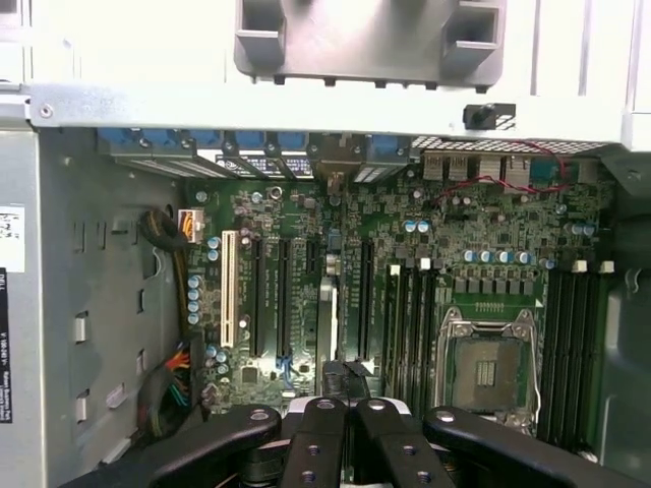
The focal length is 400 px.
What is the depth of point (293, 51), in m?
0.308
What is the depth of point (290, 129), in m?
0.150
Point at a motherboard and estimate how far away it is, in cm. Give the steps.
Location: (412, 275)
Edges: (190, 285), (549, 294)
Size in pixels = √((549 - 190)² + (294 - 285)²) = 359 px
Actual size ≈ 27.2 cm
Distance = focal length · actual size / size in pixels = 400 · 27.2 / 359 = 30.3 cm
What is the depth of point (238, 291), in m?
0.302
